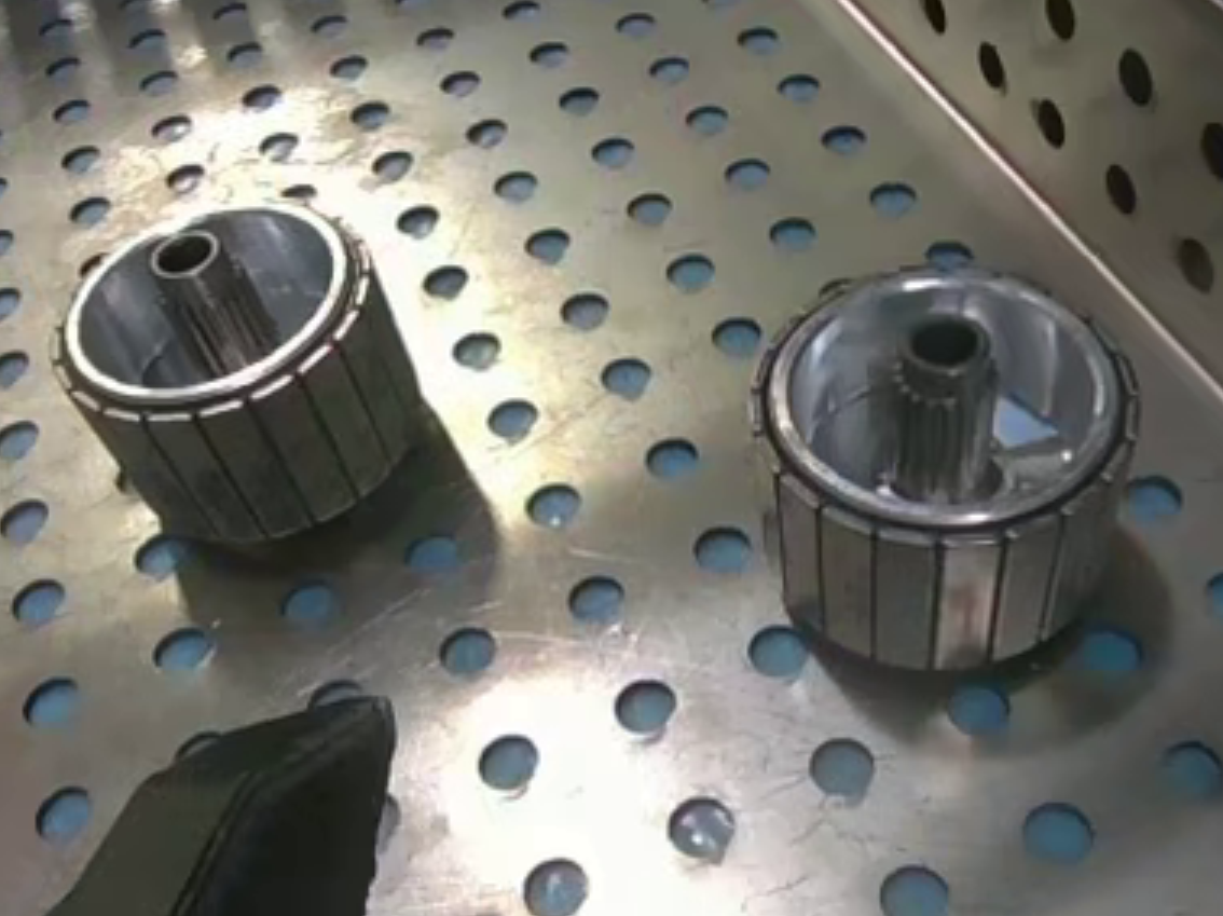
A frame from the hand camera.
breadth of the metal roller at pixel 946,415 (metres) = 0.03
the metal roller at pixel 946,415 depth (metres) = 0.12
